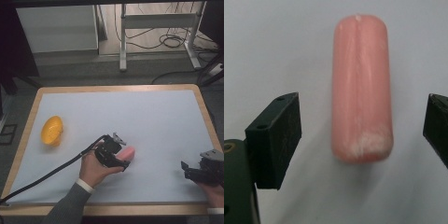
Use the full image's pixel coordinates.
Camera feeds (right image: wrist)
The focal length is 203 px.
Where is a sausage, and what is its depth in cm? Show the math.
Location: (361, 88)
Edge pixels: (362, 15), (362, 162)
Span in pixels = 162 - 15 = 147 px
Actual span ≈ 7.5 cm
Distance from the camera = focal length * actual span / span in pixels = 203 * 7.5 / 147 = 10.4 cm
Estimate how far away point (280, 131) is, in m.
0.083
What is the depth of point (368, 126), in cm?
9.1
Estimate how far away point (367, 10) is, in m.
0.169
